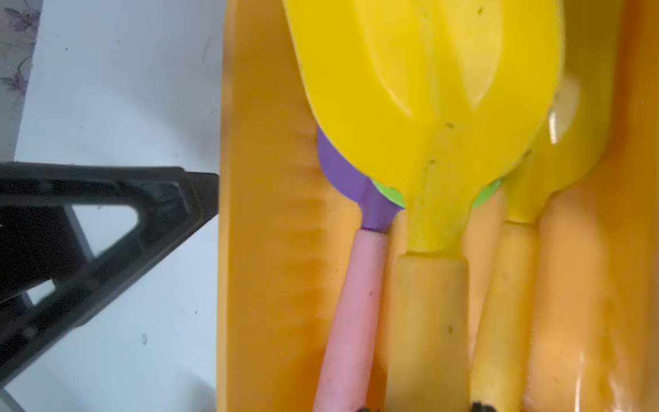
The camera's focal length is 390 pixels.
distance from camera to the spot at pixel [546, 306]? about 15.7 cm
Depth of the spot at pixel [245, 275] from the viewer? about 18.3 cm
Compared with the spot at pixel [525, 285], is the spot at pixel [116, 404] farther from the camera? yep
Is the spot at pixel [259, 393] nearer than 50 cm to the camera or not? yep
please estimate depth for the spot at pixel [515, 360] about 15.4 cm
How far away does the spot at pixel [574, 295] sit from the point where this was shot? about 15.0 cm
